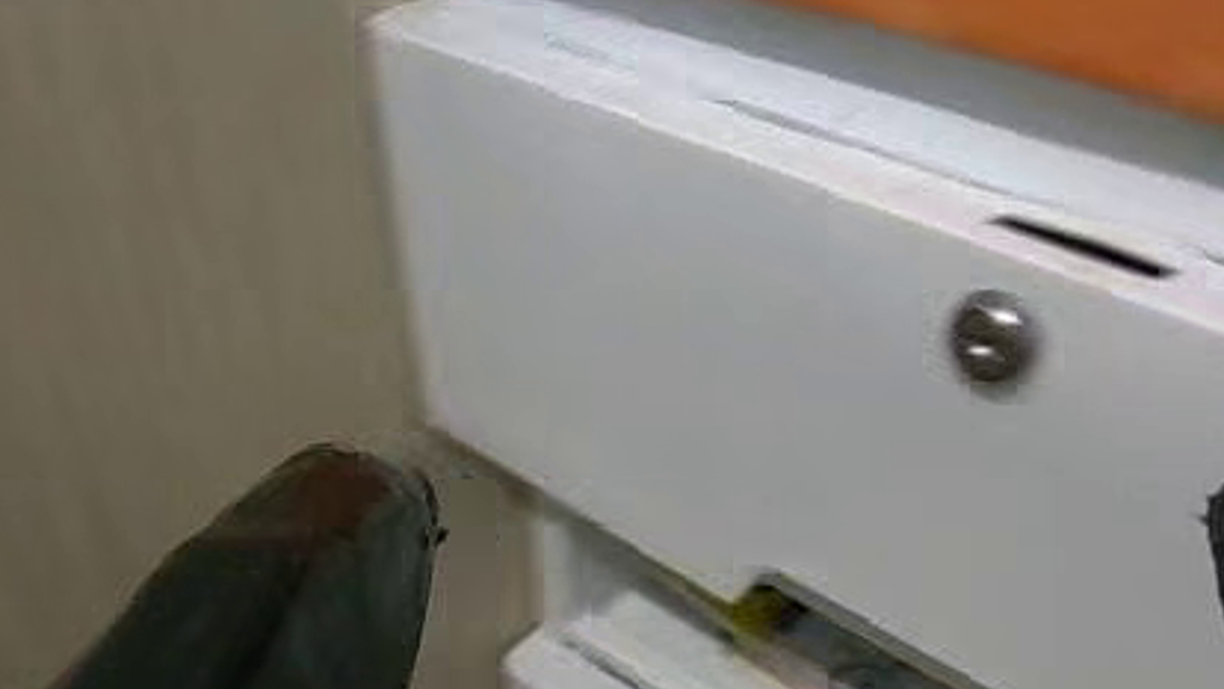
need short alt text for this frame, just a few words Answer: Gripper near a pale box-like unit
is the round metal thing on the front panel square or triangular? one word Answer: Neither
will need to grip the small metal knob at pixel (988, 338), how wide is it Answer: Roughly 1.8cm
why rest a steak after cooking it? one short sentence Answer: Resting helps the meat hold onto its juices when you slice it.
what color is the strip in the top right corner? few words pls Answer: Orange
